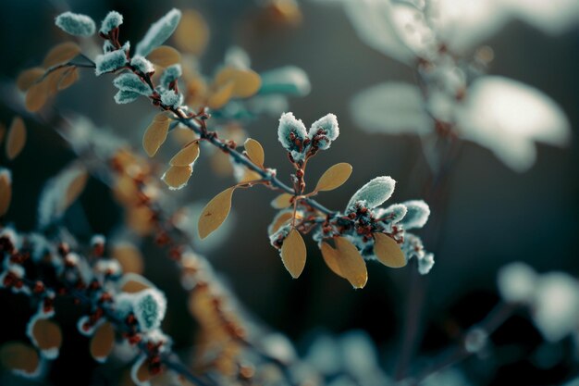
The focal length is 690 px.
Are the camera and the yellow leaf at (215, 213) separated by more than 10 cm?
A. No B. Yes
B
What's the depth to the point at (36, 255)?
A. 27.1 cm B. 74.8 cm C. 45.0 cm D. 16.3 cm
A
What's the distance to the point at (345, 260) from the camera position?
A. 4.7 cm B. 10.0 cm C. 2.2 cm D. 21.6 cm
D
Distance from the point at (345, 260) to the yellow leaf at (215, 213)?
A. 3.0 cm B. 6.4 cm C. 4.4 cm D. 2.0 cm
C
